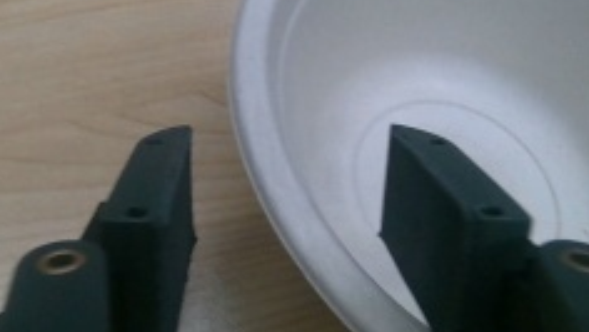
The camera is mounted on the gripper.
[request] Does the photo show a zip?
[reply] No.
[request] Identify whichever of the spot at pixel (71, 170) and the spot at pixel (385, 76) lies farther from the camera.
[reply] The spot at pixel (385, 76).
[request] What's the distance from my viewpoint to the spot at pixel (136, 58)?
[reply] ~15.5 cm.
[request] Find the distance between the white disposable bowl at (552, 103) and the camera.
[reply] ~16.3 cm.
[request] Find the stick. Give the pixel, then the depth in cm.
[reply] No stick visible.
